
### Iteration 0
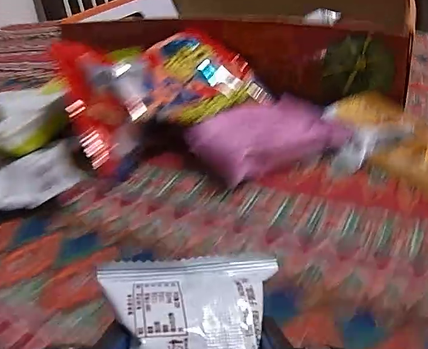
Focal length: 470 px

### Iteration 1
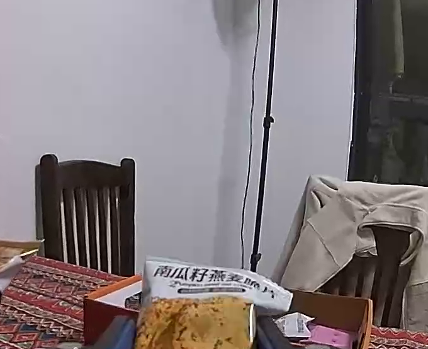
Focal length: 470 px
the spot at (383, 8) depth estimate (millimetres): 2069
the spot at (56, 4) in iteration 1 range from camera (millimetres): 1113
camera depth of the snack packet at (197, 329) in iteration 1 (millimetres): 128
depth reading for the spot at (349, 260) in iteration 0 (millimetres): 209
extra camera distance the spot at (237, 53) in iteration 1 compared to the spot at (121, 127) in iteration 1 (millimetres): 723
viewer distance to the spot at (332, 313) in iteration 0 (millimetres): 182
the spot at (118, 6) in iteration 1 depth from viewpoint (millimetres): 1363
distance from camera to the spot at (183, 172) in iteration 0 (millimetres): 290
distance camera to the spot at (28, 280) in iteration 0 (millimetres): 211
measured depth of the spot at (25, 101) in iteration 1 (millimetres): 1057
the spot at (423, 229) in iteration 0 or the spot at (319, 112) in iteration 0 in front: spot at (423, 229) in iteration 0
